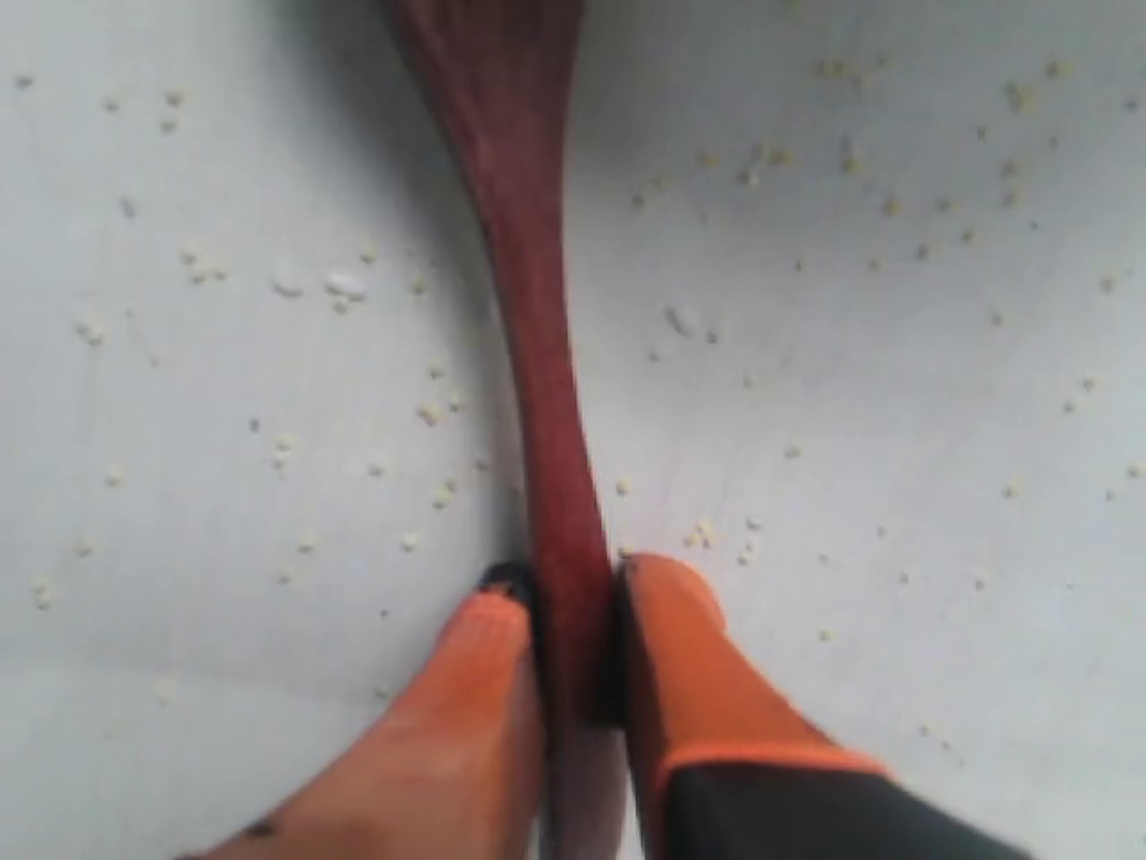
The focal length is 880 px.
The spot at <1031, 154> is 0 centimeters above the table.
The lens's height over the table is 11 centimeters.
